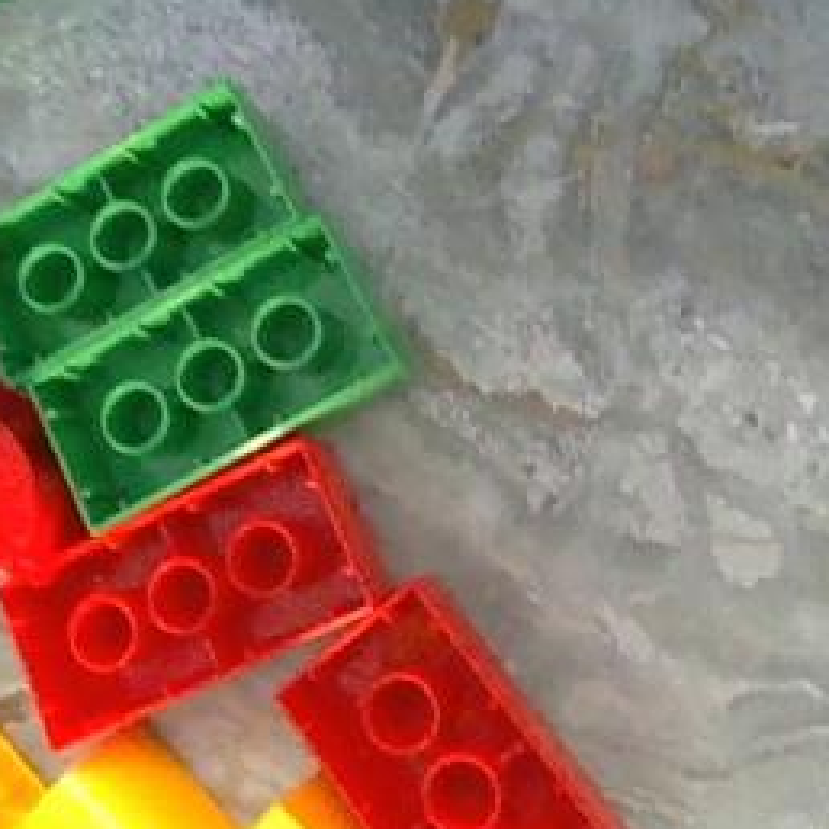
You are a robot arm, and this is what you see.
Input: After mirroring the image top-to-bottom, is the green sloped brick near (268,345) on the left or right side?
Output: left
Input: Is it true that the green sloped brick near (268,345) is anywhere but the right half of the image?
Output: yes
